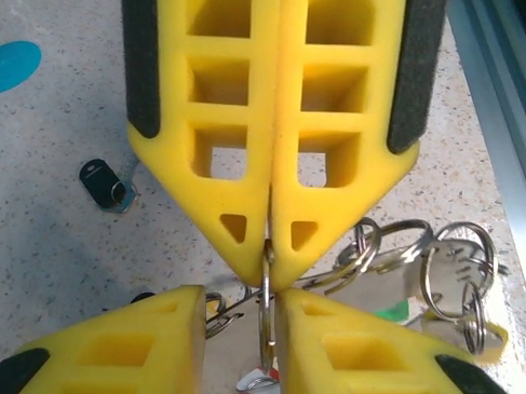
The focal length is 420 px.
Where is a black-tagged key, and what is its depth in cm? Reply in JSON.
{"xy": [105, 185], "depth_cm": 30.0}
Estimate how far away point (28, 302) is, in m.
0.261
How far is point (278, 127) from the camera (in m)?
0.072
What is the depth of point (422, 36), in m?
0.067
